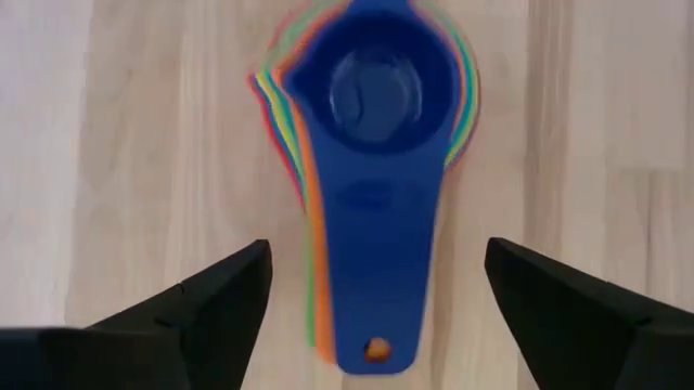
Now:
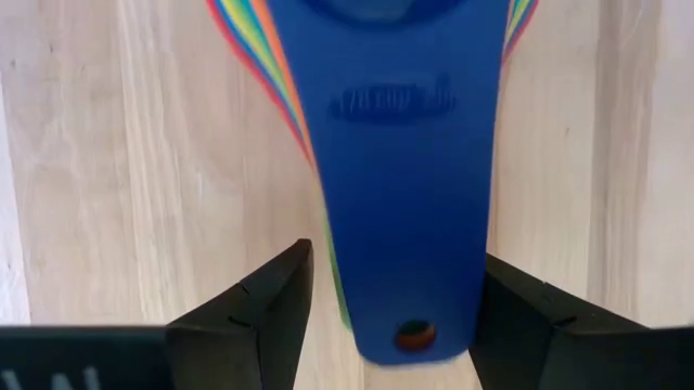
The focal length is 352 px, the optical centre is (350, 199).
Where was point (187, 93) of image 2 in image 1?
[222, 162]
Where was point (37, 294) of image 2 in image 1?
[74, 313]
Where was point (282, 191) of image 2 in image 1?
[288, 242]
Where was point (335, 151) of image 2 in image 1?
[340, 222]
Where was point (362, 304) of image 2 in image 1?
[349, 324]
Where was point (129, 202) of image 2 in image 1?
[165, 241]
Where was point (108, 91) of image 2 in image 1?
[162, 155]
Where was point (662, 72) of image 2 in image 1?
[569, 175]
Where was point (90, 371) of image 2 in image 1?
on the gripper
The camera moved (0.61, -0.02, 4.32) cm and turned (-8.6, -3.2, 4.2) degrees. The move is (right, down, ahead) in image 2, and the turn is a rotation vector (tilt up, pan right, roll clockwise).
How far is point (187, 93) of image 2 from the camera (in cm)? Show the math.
Match in image 1: (222, 162)
Lens distortion: small
With the camera's turn undone = (222, 162) rotated by (8.6, 3.2, -4.2) degrees = (237, 118)
Shift in x = 237 - 187 = 50 px
Pixels from centre = 237 - 350 = -113 px
Depth = (focal length × move right - pixels from centre × move ahead) / shift = (352 × 0.61 - (-113) × 4.32) / 50 = (214.72 - (-488.16)) / 50 = 702.88 / 50 = 14.1 cm
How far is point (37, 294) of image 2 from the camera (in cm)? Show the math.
Match in image 1: (74, 313)
Lens distortion: small
With the camera's turn undone = (74, 313) rotated by (8.6, 3.2, -4.2) degrees = (121, 271)
Shift in x = 121 - 37 = 84 px
Pixels from centre = 121 - 350 = -229 px
Depth = (focal length × move right - pixels from centre × move ahead) / shift = (352 × 0.61 - (-229) × 4.32) / 84 = (214.72 - (-989.28)) / 84 = 1204 / 84 = 14.3 cm
